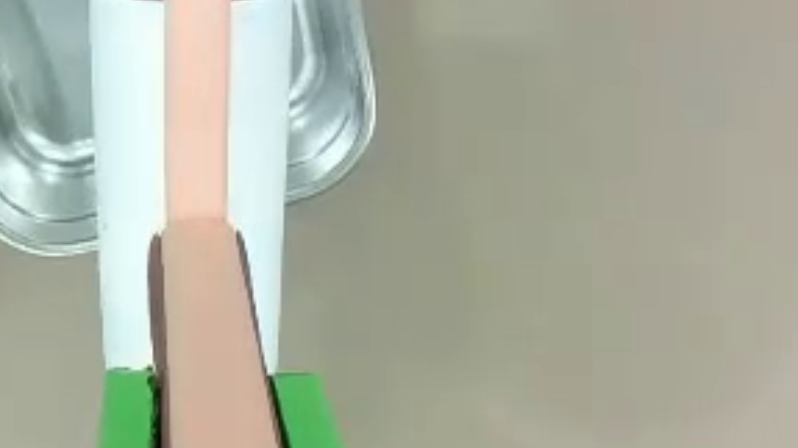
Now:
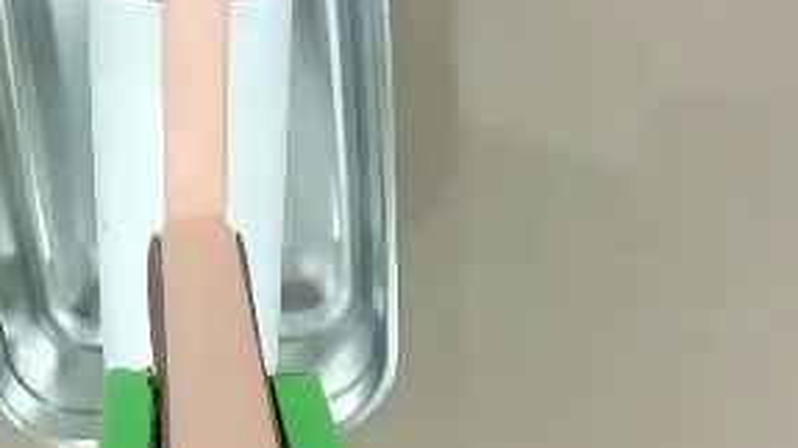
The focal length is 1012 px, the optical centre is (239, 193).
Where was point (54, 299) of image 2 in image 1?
[21, 119]
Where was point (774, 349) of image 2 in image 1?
[735, 61]
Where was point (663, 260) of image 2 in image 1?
out of view
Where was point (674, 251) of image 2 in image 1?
out of view
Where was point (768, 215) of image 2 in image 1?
out of view
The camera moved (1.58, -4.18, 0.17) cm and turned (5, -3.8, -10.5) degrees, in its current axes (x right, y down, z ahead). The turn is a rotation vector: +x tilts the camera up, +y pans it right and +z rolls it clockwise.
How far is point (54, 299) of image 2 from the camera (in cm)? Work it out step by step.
In image 1: (21, 119)
Lens distortion: small
Without the rotation = (21, 119) rotated by (-5, 3.8, 10.5) degrees = (100, 176)
Shift in y = 176 - 299 = -123 px
Pixels from centre = 176 - 193 = -17 px
Depth = (focal length · move down - pixels from centre · move ahead) / shift = (1012 · (-4.18) - (-17) · 0.17) / (-123) = (-4230.16 - (-2.89)) / (-123) = -4227.27 / (-123) = 34.4 cm
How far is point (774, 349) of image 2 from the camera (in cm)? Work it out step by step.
In image 1: (735, 61)
Lens distortion: too large to triangulate
Depth ≈ 34.7 cm
